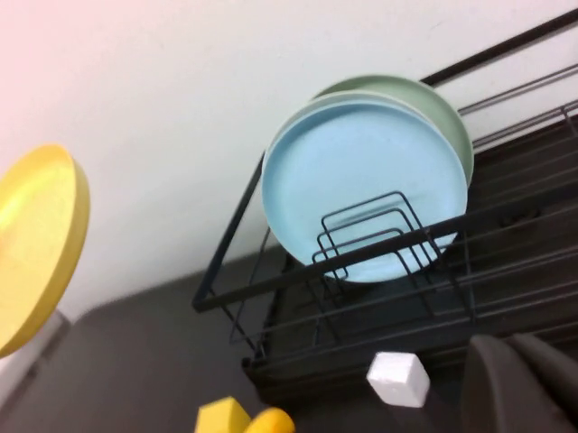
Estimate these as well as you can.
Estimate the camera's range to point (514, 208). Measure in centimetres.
About 35.5 cm.
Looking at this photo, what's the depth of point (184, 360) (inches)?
About 24.1 in.
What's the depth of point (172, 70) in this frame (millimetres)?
It's about 649 mm away.
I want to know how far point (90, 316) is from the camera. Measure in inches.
32.6 in from the camera.
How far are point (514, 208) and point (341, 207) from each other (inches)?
It's about 7.9 in.
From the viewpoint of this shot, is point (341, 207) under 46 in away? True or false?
true
